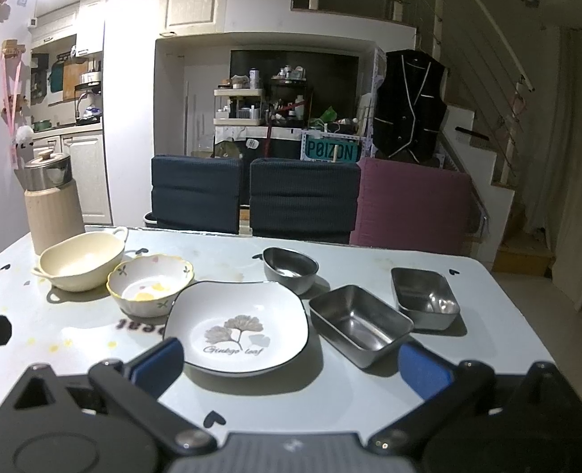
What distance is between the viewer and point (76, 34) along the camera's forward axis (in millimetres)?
1908

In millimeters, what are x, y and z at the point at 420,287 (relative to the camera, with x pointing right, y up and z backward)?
(233, -88, -556)

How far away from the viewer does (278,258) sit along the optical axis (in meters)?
0.600

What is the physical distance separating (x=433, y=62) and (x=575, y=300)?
2.062 meters

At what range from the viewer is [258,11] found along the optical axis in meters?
1.730

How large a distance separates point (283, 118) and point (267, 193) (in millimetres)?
1185

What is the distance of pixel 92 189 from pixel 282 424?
102.92 inches

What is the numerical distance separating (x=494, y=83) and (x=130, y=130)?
8.399 feet

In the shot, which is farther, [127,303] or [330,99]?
[330,99]

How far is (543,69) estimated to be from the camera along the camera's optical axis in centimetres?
176.5

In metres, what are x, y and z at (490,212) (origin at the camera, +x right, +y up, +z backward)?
(1.461, 0.212, -2.112)

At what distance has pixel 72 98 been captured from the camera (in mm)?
2448

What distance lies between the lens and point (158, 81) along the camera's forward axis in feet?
6.652

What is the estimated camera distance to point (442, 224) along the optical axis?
1983mm

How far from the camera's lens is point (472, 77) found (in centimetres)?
177.9

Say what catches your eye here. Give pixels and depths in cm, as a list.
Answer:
- ginkgo plate [241, 327]: 46.3 cm

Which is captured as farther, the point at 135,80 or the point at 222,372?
the point at 135,80

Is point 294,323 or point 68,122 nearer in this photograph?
point 294,323
